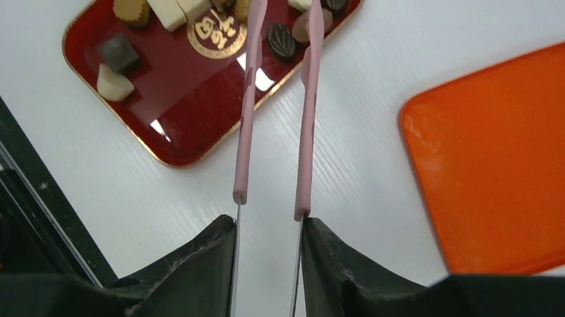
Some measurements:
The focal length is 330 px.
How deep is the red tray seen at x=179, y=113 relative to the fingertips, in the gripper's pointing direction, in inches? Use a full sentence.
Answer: Along the gripper's pointing direction, the red tray seen at x=179, y=113 lies ahead of the fingertips by 6.3 in.
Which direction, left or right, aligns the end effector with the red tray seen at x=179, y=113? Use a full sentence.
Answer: To grasp the red tray seen at x=179, y=113, the jaws have to slide left.
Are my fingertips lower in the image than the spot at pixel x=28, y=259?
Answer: No.
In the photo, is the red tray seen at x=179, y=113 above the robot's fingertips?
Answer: Yes.
